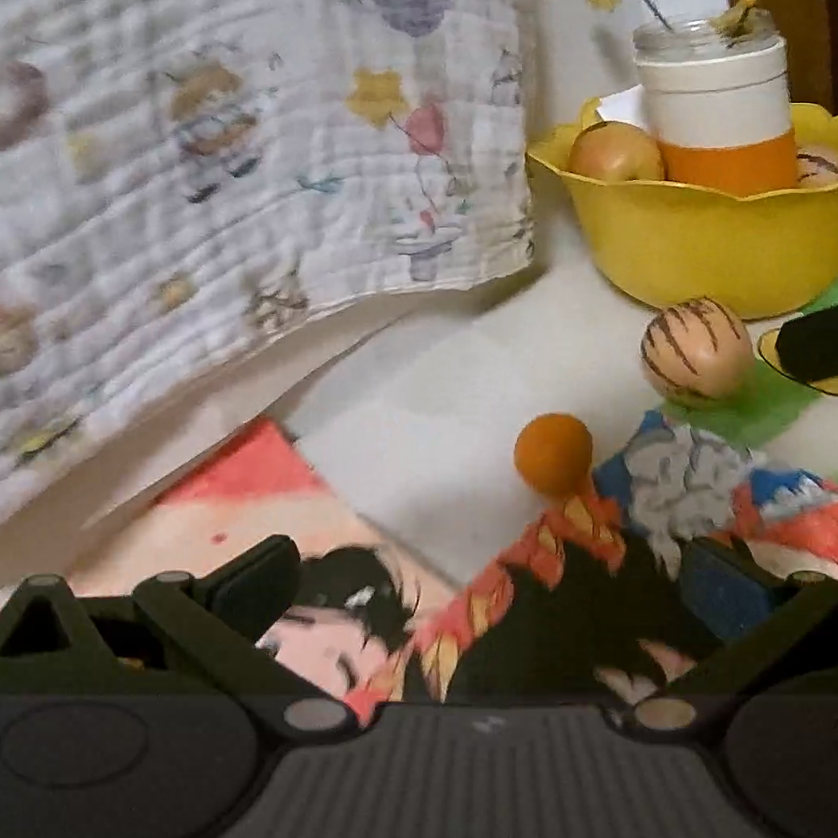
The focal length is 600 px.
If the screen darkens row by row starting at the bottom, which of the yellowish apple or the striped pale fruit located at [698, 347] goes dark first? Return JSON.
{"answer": "the striped pale fruit"}
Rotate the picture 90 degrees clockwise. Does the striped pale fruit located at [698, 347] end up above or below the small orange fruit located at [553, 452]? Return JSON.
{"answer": "below"}
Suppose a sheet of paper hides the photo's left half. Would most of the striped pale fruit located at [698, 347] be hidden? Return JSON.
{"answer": "no"}
